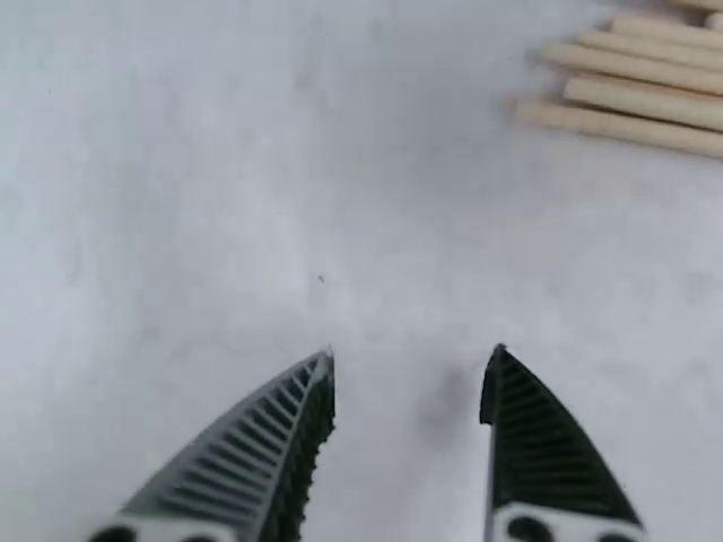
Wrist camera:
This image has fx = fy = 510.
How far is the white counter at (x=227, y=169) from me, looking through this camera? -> 16.9 centimeters
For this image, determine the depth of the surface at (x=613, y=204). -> 14.0 centimeters
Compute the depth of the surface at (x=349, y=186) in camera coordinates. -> 15.8 centimeters
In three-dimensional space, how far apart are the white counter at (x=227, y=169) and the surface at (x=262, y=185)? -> 1.4 centimeters
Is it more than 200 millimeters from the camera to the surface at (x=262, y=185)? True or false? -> False
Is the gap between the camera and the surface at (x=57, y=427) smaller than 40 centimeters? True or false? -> True
